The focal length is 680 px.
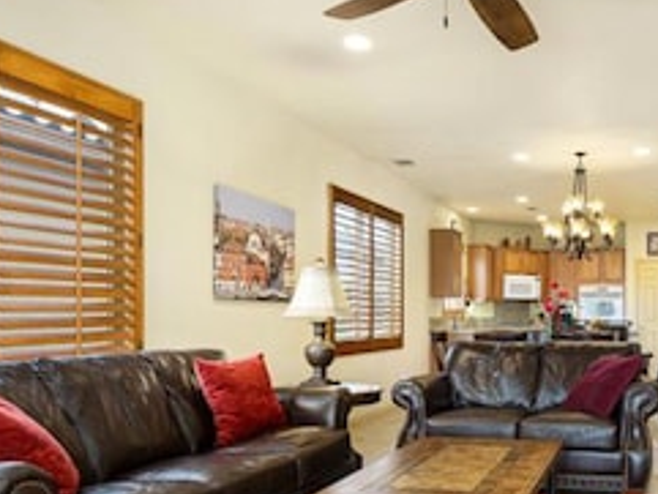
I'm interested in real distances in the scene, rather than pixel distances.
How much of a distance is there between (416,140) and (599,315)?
5.84 meters

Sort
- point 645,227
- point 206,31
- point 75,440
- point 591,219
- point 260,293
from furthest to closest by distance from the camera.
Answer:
point 645,227 > point 591,219 > point 260,293 > point 206,31 > point 75,440

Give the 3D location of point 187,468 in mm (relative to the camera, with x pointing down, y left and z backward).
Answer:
(912, 522, -2987)

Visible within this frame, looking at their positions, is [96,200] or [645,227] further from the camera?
[645,227]

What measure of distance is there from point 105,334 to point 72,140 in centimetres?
102

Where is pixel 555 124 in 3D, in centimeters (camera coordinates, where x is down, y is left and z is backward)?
(-103, -190, -544)

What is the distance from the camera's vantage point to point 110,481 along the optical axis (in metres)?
3.02

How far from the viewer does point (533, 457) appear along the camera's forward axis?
2.81m

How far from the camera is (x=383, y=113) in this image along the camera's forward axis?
220 inches

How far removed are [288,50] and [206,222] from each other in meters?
1.25

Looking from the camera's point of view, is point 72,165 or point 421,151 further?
point 421,151

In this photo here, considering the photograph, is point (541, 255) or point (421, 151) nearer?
point (421, 151)

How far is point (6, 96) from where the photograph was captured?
12.4ft

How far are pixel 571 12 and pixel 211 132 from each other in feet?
8.46

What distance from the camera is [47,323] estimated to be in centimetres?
384

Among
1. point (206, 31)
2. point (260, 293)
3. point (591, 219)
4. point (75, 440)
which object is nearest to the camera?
point (75, 440)

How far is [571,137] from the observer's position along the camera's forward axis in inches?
228

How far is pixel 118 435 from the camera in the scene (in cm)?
322

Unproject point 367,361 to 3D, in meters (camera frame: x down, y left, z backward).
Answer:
(1.18, -0.45, -7.02)

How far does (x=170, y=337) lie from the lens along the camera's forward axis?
458cm

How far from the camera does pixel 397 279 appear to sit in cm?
799

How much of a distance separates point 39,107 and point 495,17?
234cm

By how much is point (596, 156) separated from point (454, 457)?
4501mm
